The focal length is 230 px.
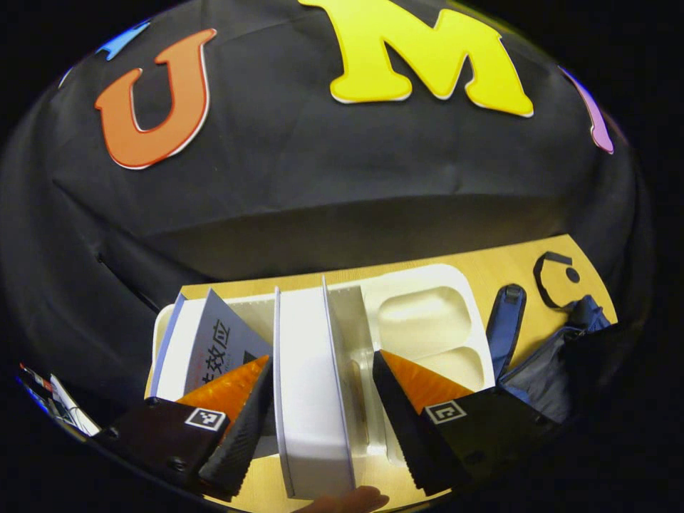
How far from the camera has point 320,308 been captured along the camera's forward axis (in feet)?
0.44

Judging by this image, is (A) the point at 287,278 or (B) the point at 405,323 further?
(A) the point at 287,278

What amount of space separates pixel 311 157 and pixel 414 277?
0.23m

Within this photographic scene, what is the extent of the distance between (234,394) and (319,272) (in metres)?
0.38

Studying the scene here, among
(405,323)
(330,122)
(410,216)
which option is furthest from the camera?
(410,216)

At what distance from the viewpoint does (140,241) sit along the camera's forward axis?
1.153ft

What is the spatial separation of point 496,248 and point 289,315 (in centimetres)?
50.2

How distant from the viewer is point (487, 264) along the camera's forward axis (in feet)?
1.34

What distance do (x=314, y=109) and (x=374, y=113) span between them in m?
0.08

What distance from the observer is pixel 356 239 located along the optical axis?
0.40 m

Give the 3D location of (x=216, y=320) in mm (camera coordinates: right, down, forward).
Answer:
(-88, 52, 137)

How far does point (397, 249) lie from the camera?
417 mm

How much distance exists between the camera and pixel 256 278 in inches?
18.46

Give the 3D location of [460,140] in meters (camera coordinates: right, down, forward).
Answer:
(0.181, -0.195, 0.260)

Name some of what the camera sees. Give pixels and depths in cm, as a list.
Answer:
- white book [311,385]: 9.5 cm
- bookshelf [433,299]: 19.9 cm

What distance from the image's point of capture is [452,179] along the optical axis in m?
0.31

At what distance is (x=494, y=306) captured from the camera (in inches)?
13.15

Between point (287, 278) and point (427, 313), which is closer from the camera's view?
point (427, 313)
